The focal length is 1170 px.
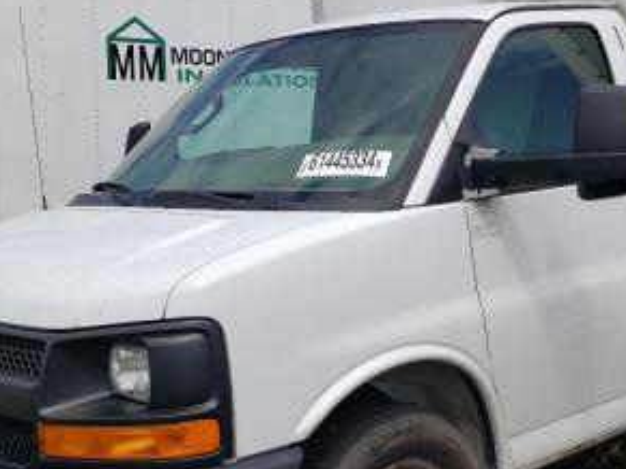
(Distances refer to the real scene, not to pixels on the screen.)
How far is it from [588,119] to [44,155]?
5556 mm

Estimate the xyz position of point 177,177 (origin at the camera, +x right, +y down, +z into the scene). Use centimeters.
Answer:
(-49, -21, 437)

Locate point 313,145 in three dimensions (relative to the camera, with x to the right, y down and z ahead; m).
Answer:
(0.00, -0.31, 4.08)

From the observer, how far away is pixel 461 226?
3788 millimetres

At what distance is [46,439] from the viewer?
330 centimetres

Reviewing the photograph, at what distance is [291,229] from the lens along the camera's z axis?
11.5 feet

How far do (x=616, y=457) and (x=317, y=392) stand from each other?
2687mm

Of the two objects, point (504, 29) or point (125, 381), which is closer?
point (125, 381)

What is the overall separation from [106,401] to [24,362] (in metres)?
0.31

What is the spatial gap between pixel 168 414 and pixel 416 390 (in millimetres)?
992

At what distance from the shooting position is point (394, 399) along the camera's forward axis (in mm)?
3765

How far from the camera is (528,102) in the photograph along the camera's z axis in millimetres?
4242

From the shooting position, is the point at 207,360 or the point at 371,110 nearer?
the point at 207,360

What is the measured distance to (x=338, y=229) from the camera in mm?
3504

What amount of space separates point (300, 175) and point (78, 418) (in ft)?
3.74

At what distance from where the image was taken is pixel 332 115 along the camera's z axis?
4202 millimetres

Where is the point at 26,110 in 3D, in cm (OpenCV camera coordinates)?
(-196, -86, 835)

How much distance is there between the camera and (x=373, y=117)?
4.06 metres

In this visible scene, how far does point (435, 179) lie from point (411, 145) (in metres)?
0.15

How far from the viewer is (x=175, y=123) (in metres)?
4.76
